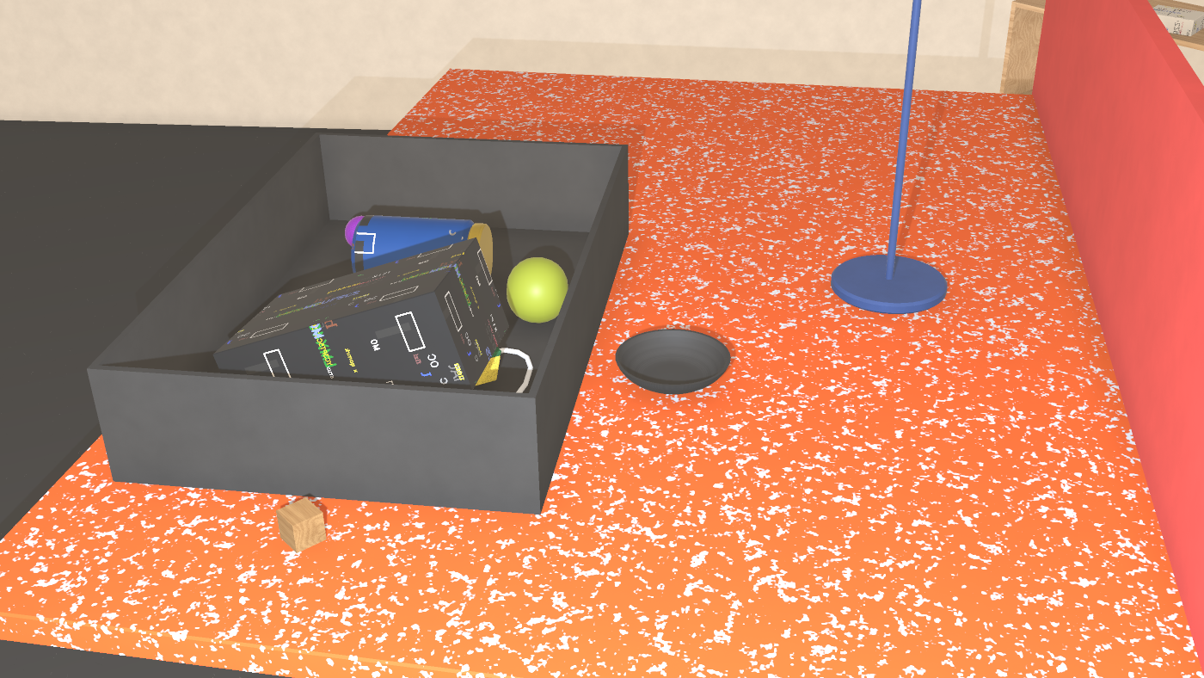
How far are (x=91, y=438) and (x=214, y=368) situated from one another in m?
1.453

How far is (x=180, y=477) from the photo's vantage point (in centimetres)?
119.7

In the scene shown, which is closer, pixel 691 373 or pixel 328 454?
pixel 328 454

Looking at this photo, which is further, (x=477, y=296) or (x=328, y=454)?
(x=477, y=296)

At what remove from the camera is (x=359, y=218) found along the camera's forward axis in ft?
5.305

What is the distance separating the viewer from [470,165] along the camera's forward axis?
5.429ft

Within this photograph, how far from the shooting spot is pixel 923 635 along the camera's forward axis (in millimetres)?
1014

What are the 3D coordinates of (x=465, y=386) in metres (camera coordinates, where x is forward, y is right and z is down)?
(1.159, -0.120, 0.042)

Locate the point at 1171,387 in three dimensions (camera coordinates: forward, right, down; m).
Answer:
(1.126, 0.488, 0.042)

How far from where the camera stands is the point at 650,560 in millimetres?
1099

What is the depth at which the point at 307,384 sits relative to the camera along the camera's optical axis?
1126 millimetres

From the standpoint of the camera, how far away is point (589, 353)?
1395mm

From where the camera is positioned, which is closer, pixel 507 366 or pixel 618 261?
pixel 507 366

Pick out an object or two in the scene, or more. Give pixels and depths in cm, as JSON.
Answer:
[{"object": "block", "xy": [301, 525], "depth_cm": 110.6}]

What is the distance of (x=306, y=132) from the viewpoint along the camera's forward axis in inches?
167.22

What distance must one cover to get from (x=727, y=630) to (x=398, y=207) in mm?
862

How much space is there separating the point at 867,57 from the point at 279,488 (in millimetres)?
3152

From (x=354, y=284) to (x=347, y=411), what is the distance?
172mm
